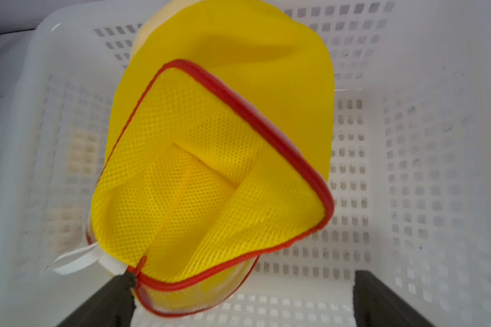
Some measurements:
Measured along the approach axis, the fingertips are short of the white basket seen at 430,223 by seven centimetres.
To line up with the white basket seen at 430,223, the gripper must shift right.
